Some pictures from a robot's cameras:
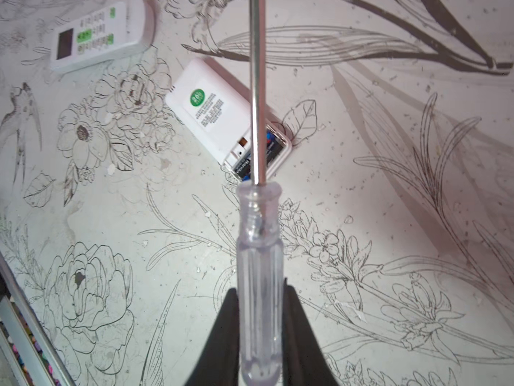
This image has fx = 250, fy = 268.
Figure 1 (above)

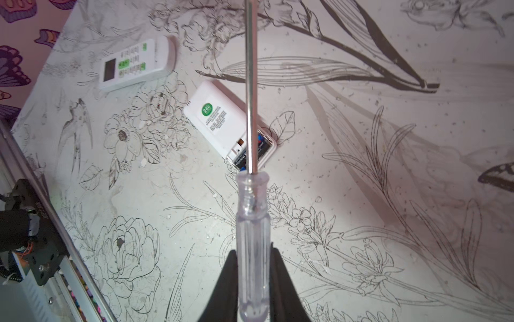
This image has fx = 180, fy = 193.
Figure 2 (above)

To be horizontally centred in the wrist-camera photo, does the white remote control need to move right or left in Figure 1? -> Right.
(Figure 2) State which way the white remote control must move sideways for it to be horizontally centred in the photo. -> Right.
